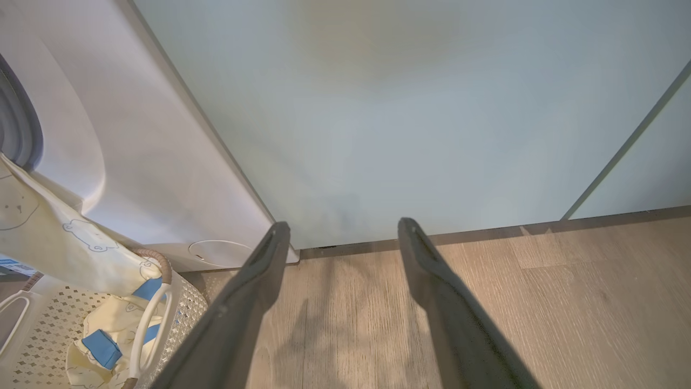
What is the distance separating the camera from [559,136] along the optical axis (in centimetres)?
26.1

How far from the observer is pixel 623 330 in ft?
1.212

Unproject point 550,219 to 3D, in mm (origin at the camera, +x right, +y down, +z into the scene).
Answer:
(320, 36, 398)

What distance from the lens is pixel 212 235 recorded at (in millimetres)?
386

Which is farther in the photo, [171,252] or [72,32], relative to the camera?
[171,252]

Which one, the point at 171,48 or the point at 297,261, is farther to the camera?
the point at 297,261

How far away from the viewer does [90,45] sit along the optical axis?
169mm

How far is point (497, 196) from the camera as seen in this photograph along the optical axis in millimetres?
341

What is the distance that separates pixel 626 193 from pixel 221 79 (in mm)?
522

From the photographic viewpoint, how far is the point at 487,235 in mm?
493

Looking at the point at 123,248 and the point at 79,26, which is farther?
the point at 123,248

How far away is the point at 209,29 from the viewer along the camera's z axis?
0.168 metres

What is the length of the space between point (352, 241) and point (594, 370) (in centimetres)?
39.1

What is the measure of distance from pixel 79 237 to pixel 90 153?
203mm

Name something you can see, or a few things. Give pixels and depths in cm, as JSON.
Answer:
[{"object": "washing machine", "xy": [141, 161], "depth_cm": 25.9}]

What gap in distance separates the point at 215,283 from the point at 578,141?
0.599 meters

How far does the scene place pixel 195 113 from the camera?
0.220 meters

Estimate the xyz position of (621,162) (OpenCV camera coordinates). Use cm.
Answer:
(33.2, -4.0, 29.8)
